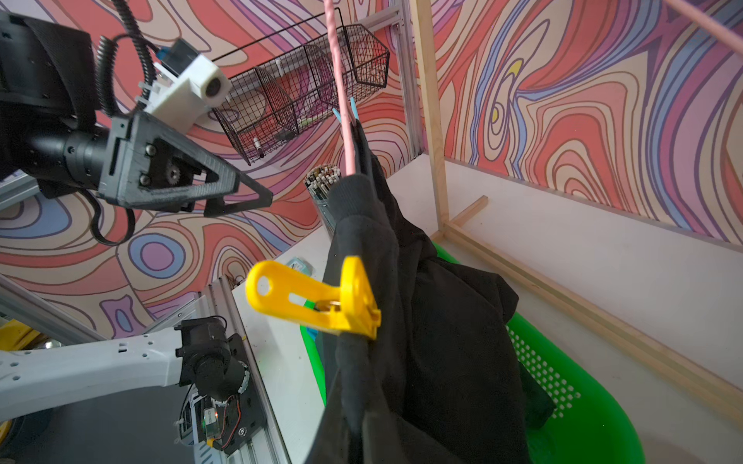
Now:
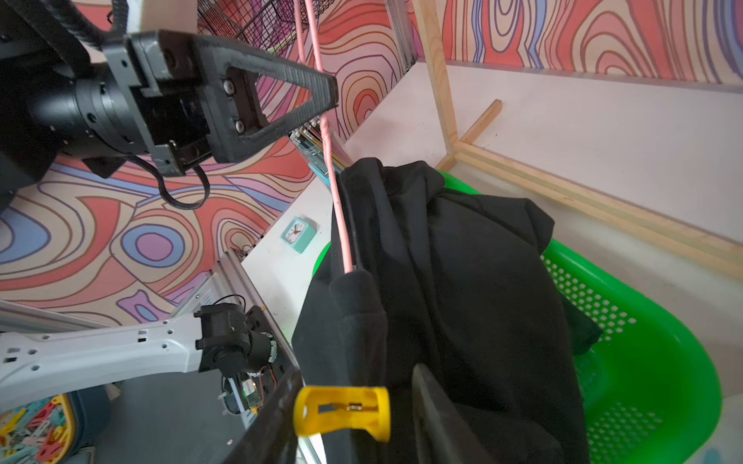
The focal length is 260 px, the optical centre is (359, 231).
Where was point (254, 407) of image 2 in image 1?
[211, 439]
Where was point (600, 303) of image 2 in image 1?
[553, 376]
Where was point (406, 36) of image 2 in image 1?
[417, 132]
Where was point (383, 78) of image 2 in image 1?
[393, 159]
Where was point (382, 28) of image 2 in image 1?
[399, 123]
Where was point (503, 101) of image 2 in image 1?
[489, 198]
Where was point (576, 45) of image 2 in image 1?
[548, 168]
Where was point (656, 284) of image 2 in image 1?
[606, 375]
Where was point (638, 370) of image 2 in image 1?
[584, 447]
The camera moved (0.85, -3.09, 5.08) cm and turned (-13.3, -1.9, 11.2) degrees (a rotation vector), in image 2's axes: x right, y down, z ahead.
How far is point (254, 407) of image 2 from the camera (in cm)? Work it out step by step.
In image 1: (211, 439)
Lens distortion: small, but non-square pixels can throw off triangulation
Depth ≈ 43.7 cm
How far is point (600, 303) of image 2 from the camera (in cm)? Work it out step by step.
In image 1: (553, 376)
Lens distortion: small, but non-square pixels can throw off triangulation
Depth ≈ 26.6 cm
